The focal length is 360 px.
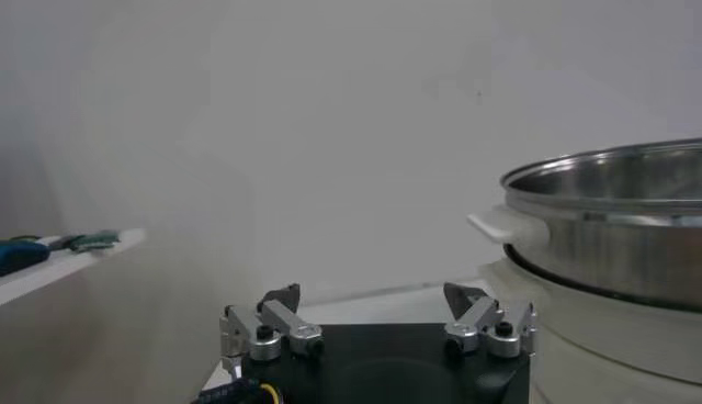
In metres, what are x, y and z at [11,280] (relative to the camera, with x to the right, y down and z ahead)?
(-0.344, 0.075, 0.358)

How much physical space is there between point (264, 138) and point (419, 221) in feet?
1.007

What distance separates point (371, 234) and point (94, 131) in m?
0.512

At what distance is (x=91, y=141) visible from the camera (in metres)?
0.619

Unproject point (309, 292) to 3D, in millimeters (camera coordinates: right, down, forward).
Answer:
(-84, 164, 679)

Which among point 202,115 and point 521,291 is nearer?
point 521,291

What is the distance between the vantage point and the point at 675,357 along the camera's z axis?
0.238 m

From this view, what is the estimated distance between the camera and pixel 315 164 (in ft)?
2.056

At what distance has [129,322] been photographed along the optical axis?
0.694 meters

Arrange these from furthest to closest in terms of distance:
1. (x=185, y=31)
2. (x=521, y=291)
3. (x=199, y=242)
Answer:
(x=199, y=242) > (x=185, y=31) > (x=521, y=291)

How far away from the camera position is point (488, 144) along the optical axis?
0.618 m

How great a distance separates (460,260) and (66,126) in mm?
732

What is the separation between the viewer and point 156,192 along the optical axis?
638 mm

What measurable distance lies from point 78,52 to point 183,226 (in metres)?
0.331

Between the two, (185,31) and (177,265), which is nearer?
(185,31)

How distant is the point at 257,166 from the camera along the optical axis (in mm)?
628

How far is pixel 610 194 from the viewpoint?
0.442 meters

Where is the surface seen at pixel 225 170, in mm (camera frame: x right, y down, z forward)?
(-226, -61, 629)

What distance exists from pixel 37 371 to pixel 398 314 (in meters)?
0.735

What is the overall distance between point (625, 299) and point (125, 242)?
0.549 m

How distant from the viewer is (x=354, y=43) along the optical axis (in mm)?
585

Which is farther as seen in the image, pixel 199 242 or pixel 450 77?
pixel 199 242

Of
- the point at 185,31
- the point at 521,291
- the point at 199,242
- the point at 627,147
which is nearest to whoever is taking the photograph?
the point at 521,291
